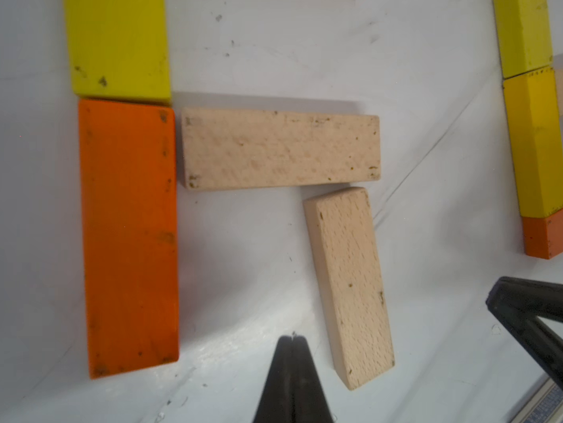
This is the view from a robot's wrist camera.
The estimated length of the orange block at (127, 156) is 87 millimeters.
The orange block at (127, 156) and the yellow block at (114, 0) are 46 millimeters apart.
